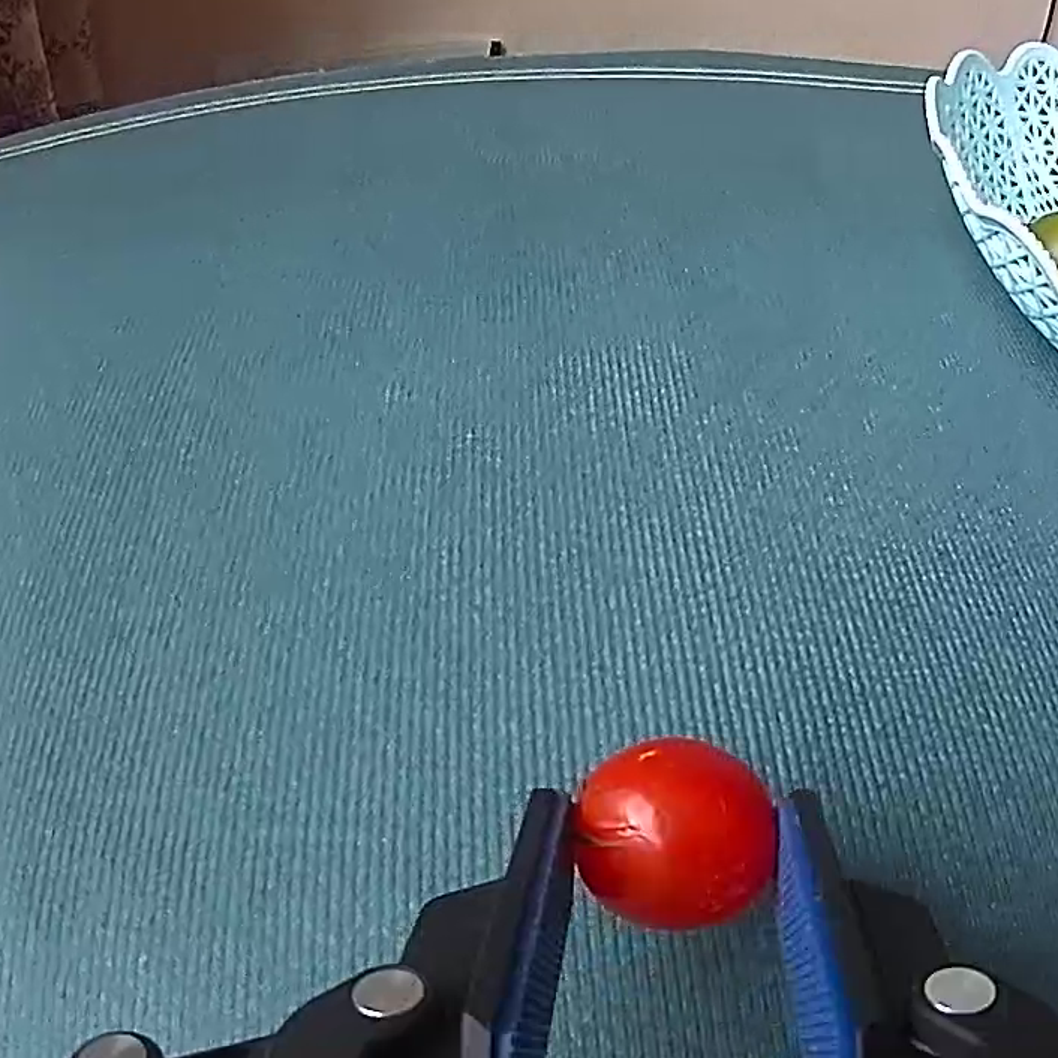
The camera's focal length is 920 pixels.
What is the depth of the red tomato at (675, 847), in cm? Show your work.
Actual span ≈ 2.6 cm
Edges: (675, 738), (675, 929)
Span in the image = 929 - 738 = 191 px
Distance = focal length * actual span / span in the image = 920 * 2.6 / 191 = 12.5 cm
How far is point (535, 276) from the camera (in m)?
0.26
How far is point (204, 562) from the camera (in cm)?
18.3
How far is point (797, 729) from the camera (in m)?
0.17
